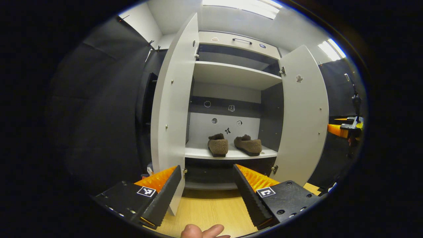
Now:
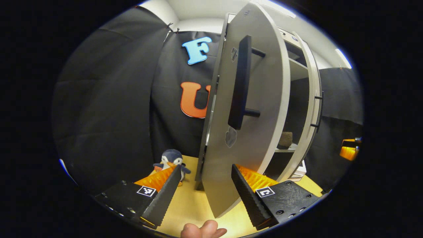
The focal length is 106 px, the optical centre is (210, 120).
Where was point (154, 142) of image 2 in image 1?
[142, 158]
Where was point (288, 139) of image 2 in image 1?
[257, 146]
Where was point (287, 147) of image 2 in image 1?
[258, 154]
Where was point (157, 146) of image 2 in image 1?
[144, 159]
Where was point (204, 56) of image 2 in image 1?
hidden
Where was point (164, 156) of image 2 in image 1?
[149, 167]
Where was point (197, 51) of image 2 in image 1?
hidden
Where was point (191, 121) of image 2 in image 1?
hidden
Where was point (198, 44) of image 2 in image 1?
hidden
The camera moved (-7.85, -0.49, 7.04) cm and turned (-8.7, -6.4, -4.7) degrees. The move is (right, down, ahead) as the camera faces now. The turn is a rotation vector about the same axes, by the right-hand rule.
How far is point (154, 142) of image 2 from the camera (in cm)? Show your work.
Same point in image 1: (142, 158)
Lens distortion: too large to triangulate
Depth ≈ 89.5 cm
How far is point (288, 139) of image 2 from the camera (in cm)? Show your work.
Same point in image 1: (257, 146)
Lens distortion: too large to triangulate
Depth ≈ 34.1 cm
